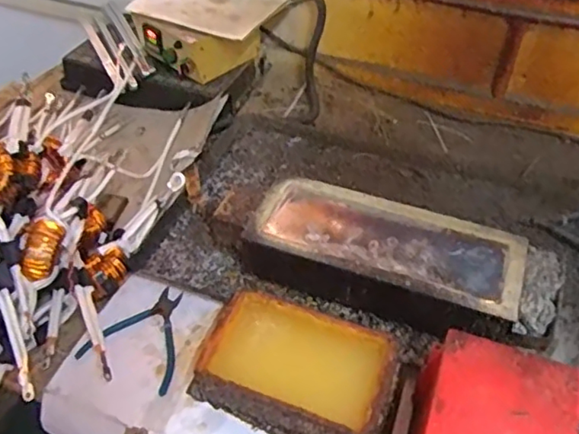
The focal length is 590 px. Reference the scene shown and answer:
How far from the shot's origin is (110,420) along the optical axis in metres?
0.66

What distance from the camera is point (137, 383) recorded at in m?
0.69

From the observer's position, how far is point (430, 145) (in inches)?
42.82

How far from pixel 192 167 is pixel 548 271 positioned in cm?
52.2

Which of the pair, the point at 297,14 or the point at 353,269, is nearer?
the point at 353,269

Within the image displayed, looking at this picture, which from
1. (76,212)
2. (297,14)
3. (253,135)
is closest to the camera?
(76,212)

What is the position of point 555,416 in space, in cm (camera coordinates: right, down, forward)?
(24.9, 18.7, 56.0)

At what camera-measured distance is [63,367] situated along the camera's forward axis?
699mm

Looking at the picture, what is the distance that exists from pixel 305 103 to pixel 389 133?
17.2 centimetres

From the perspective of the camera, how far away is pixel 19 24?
1.44m

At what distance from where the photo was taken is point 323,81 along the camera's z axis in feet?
3.90

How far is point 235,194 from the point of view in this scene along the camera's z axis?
825 millimetres

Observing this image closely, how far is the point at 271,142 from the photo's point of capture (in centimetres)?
103.9

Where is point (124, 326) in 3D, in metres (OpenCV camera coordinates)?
(-0.212, 0.140, 0.750)

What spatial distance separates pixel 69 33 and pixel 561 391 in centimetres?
136.3

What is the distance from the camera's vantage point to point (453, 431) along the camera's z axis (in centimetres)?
54.1

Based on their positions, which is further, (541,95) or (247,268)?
(541,95)

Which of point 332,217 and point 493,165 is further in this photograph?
point 493,165

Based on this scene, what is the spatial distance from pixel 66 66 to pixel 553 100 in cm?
92.9

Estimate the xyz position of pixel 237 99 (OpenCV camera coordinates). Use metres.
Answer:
(-0.100, -0.225, 1.124)

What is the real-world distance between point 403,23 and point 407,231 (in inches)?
20.33

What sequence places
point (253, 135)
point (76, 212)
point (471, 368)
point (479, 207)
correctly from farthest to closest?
1. point (253, 135)
2. point (479, 207)
3. point (76, 212)
4. point (471, 368)

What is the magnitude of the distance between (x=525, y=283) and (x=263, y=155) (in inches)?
18.92
